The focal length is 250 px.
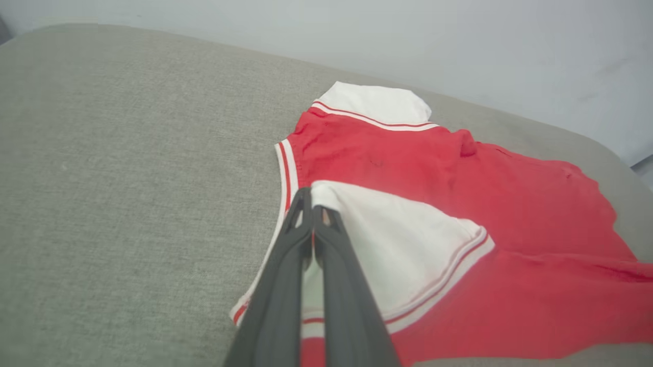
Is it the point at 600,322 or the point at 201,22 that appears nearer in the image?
the point at 600,322

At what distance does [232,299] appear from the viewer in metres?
0.165

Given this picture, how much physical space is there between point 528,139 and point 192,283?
1.599ft

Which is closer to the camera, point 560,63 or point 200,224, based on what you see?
point 200,224

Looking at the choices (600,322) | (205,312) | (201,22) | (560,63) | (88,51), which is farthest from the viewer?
(560,63)

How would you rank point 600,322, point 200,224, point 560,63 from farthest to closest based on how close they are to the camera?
point 560,63 → point 600,322 → point 200,224

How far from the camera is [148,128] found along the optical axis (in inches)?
9.03

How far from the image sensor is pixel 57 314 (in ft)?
0.450

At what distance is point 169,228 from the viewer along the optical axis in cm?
18.0

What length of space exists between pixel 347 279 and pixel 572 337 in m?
0.271

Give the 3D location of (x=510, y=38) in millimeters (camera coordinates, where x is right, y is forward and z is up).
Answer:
(401, 529, 295)

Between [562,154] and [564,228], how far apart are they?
0.618ft

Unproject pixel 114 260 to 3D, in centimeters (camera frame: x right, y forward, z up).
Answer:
(-13.8, 16.0, -5.6)

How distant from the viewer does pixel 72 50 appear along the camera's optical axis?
286mm

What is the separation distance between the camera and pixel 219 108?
0.268m

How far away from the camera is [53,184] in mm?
180

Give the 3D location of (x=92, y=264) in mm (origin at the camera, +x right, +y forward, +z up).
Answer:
(-150, 156, -58)

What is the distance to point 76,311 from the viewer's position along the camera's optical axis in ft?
0.461

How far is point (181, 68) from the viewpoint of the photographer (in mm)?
303

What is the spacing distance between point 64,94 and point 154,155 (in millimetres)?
130

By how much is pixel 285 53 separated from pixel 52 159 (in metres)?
0.460

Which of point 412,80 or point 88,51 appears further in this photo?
point 412,80

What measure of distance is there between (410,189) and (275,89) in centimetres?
20.1
